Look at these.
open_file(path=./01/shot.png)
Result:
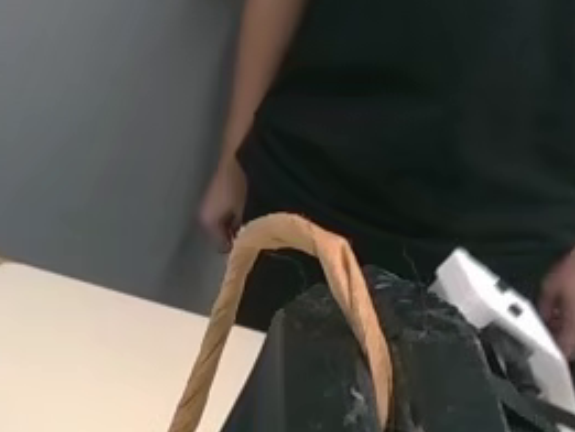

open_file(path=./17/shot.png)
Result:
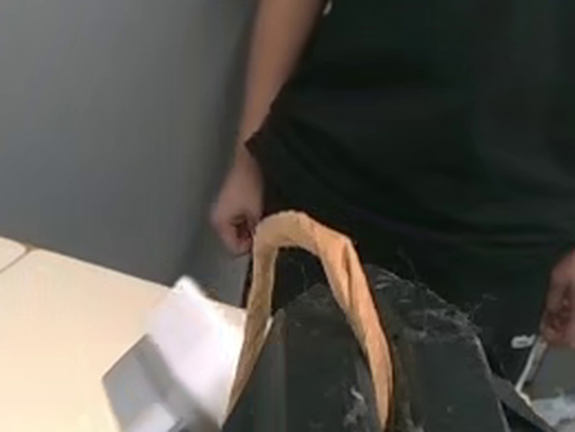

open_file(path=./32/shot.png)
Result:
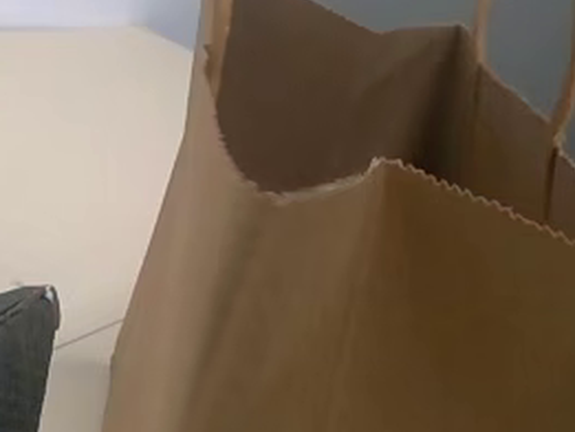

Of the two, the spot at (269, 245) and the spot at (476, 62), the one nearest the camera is the spot at (269, 245).
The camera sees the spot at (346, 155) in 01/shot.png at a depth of 905mm.
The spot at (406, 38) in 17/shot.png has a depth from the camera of 899mm.
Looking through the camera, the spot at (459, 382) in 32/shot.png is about 123mm away.
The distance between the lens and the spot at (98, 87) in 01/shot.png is 902mm.
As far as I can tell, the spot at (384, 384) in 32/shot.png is 125mm from the camera.
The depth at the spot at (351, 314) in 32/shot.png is 118mm.
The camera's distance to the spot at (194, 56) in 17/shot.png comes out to 931mm.
